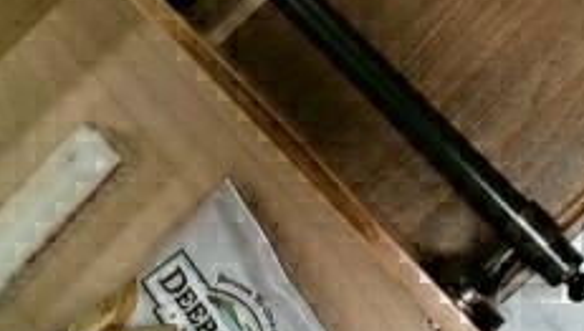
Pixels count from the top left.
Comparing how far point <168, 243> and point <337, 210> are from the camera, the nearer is point <337, 210>.
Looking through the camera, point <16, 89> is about 474 mm away.
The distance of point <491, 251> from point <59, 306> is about 247 mm.
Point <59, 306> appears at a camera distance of 461 mm.
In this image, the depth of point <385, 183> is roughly 446 mm.
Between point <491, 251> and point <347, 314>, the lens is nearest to point <491, 251>.
